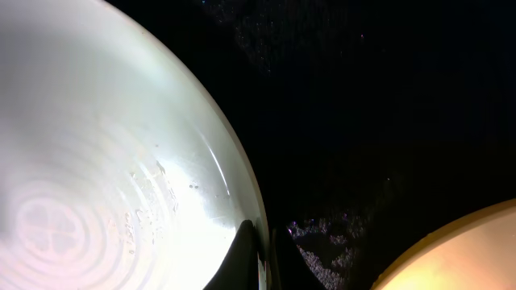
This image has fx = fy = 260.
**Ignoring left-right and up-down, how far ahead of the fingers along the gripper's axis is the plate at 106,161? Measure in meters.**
0.015 meters.

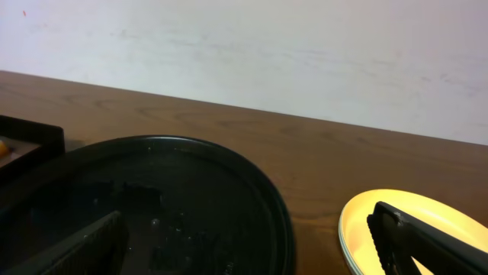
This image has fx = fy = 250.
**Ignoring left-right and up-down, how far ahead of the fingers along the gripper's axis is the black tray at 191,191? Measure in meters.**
0.219 meters.

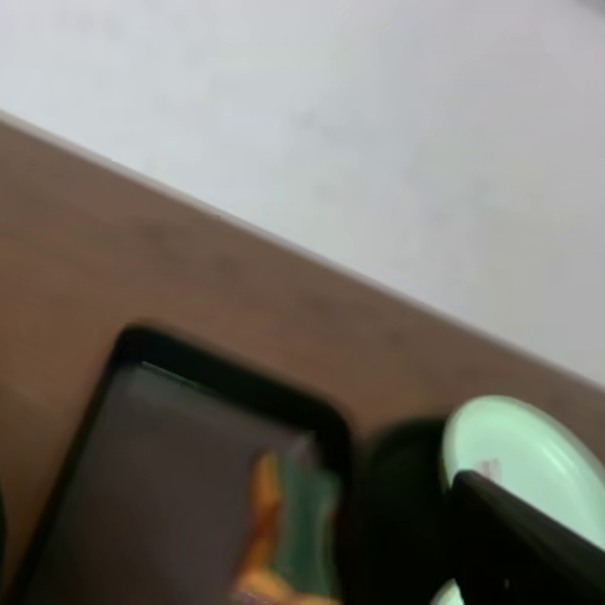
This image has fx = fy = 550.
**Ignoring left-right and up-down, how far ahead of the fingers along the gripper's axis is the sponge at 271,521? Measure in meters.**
0.178 meters.

